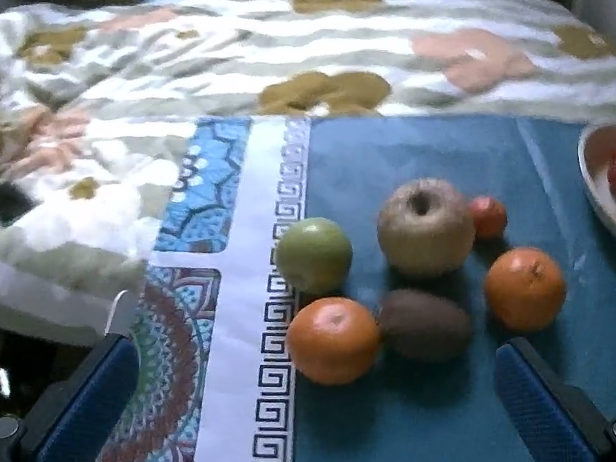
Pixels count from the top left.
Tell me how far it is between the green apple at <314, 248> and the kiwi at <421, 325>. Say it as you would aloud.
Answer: three inches
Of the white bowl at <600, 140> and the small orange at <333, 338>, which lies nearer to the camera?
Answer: the small orange
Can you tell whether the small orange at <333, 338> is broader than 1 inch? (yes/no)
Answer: yes
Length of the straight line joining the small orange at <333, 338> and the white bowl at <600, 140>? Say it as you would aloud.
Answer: fourteen inches
